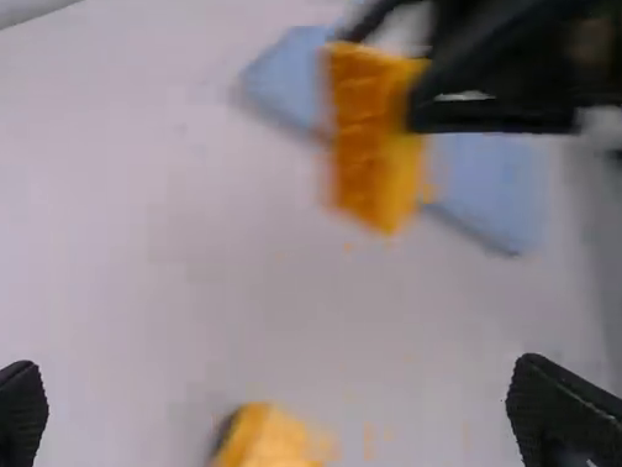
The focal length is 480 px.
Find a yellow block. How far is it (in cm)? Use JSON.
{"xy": [379, 182], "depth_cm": 15.3}
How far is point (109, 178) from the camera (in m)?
0.378
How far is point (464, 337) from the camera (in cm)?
40.8
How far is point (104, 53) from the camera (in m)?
0.479
